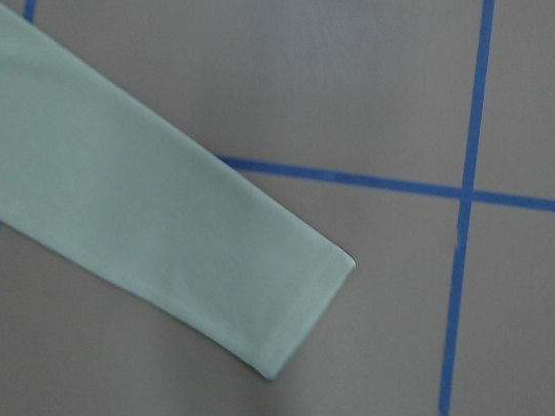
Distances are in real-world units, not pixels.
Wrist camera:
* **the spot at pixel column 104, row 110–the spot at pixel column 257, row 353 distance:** 9.7 in
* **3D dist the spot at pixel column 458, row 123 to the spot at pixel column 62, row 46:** 13.9 in
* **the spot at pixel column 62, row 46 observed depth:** 16.5 in
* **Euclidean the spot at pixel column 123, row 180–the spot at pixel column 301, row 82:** 7.0 in
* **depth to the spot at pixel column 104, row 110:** 16.4 in
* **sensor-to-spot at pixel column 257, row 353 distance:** 16.1 in
